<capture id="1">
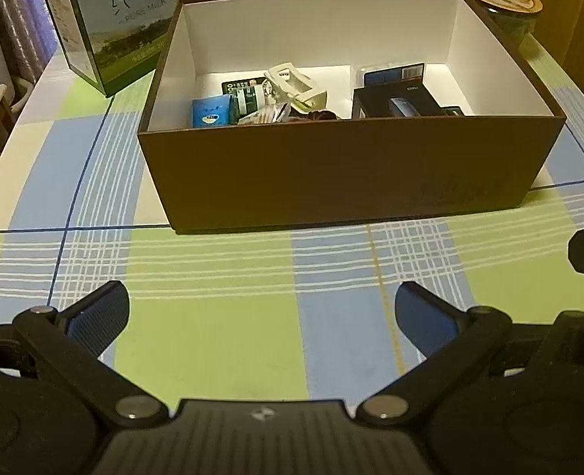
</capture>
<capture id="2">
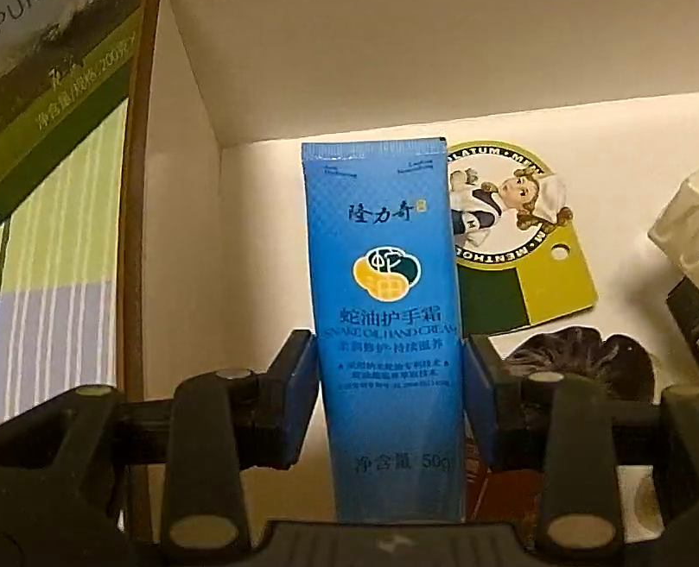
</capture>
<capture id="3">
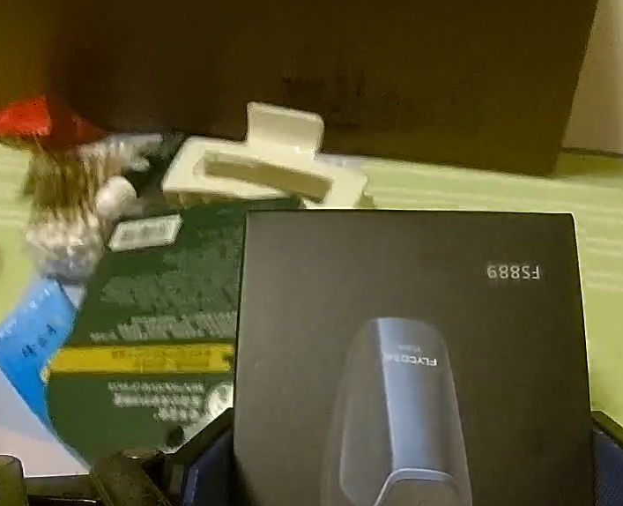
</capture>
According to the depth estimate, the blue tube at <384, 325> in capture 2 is 145 mm from the camera.
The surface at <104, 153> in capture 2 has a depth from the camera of 294 mm.
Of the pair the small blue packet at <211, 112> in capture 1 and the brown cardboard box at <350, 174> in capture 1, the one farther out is the small blue packet.
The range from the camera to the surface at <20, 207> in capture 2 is 283 mm.
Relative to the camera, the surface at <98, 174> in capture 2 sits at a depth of 289 mm.
